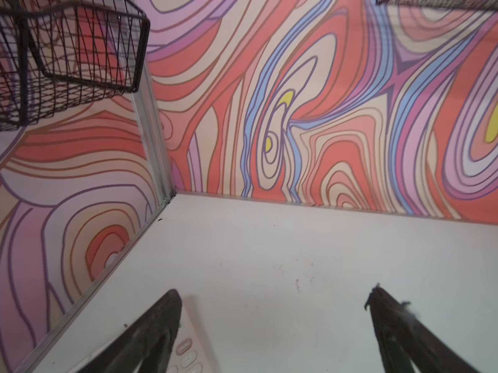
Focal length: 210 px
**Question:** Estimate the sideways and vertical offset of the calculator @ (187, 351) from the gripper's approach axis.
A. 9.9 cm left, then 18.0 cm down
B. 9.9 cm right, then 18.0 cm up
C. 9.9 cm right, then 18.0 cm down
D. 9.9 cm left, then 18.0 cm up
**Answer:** A

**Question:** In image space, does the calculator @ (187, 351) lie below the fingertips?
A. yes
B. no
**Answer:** A

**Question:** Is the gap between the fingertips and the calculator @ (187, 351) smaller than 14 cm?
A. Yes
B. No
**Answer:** B

